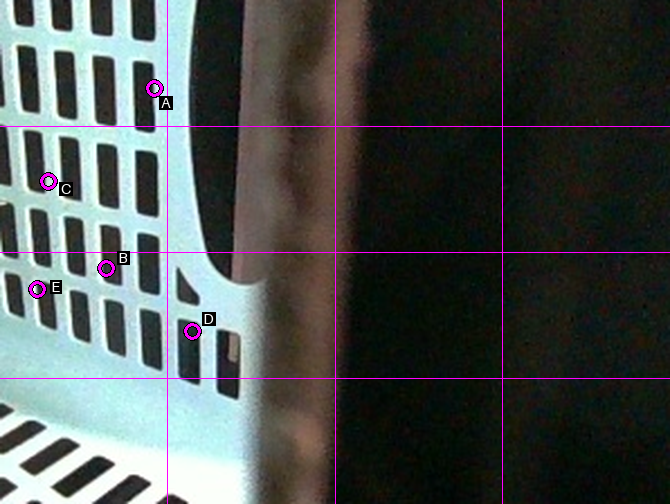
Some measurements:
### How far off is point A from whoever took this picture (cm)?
Point A has a depth from the camera of 25.7cm.

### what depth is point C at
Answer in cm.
The distance from the camera to point C is 28.4cm.

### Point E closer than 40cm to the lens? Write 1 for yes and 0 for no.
1

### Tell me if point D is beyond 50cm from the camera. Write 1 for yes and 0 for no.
0

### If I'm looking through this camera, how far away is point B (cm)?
In camera coordinates, point B has a depth of 28.8cm.

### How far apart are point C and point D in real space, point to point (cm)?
Straight-line distance, point C to point D: 6.7cm.

